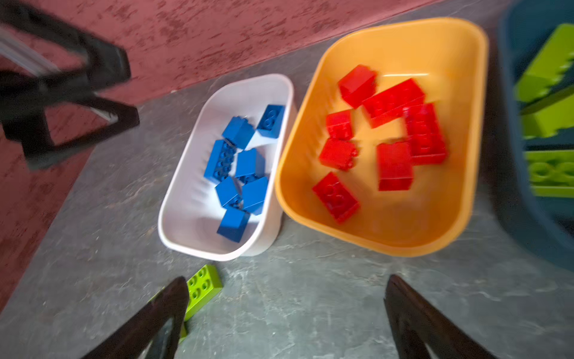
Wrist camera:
Prompt: On which side of the lime oblong brick at [204, 284], right or left as the camera sees it, should a brace go so it doesn't tip when the gripper pushes it sideways?
Response: Left

Prompt: Seen from the wrist camera, if a straight sideways move brings the gripper against the blue square brick at [240, 131], which side of the blue square brick at [240, 131], right or left, gets touched?
Response: Right

